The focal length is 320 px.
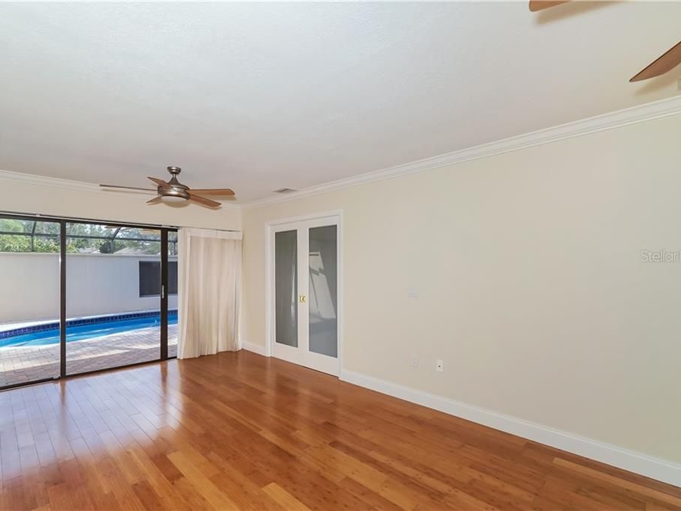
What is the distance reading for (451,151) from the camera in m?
3.36

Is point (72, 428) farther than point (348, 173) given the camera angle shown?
No

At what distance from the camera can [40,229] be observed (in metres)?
4.18

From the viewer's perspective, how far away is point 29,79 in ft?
6.21

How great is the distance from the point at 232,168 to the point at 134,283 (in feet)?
12.7

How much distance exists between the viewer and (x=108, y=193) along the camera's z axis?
4536mm

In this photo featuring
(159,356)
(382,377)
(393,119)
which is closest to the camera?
(393,119)

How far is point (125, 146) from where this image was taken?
2.97 m

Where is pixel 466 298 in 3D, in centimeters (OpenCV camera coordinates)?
(127, 43, 334)

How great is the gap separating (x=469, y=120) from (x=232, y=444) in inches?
131

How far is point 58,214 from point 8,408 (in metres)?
2.37

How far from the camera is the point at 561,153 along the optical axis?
2837 mm

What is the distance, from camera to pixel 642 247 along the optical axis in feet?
8.27

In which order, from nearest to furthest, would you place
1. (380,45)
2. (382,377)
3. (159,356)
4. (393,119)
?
1. (380,45)
2. (393,119)
3. (382,377)
4. (159,356)

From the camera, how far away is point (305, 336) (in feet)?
16.4

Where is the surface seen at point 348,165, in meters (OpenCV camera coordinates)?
(0.09, -1.05, 3.77)

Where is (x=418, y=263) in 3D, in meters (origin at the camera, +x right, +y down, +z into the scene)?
(0.88, 0.09, 3.71)

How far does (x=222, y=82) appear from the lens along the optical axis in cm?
199

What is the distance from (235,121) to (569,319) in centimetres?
319

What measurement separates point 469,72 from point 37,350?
6.58 m

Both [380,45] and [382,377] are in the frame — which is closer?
[380,45]

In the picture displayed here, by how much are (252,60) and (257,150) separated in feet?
4.64

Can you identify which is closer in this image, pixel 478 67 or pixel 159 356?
pixel 478 67
